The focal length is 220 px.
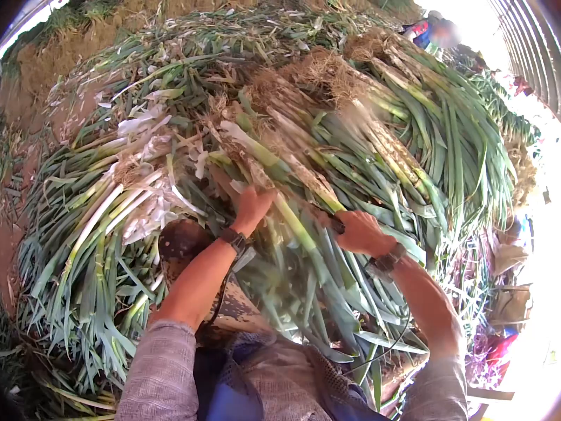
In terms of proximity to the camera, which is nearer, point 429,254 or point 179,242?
point 179,242

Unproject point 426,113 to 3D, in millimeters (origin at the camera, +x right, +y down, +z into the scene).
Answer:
(456, -305, 511)

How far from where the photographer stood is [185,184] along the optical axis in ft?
2.615

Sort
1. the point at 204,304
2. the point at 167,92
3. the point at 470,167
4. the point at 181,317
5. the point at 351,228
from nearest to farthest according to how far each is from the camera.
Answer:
the point at 181,317 → the point at 204,304 → the point at 351,228 → the point at 470,167 → the point at 167,92

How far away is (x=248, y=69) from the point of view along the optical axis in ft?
3.701

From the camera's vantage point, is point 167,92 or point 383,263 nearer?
point 383,263

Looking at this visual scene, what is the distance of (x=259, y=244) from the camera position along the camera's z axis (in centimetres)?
84.3

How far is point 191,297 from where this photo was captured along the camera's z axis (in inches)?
12.35

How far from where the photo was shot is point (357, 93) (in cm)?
54.0

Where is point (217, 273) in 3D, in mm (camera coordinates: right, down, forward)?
(-116, 115, 372)

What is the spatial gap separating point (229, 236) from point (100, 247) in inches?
19.67

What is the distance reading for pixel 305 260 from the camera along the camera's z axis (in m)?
0.504

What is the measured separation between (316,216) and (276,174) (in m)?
0.169

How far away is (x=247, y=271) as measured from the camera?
0.772 meters

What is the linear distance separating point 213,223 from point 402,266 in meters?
0.664

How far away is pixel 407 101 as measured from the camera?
1.737 feet

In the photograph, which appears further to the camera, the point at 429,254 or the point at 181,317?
the point at 429,254

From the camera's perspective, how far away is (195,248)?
1.285 feet

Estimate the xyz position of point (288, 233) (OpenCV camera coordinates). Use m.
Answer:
(0.019, 0.056, 0.525)

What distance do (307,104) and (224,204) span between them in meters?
0.499

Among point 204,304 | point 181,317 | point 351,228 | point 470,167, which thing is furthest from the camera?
point 470,167

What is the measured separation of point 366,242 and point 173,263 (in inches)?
14.46

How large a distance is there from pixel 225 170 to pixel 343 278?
419 millimetres
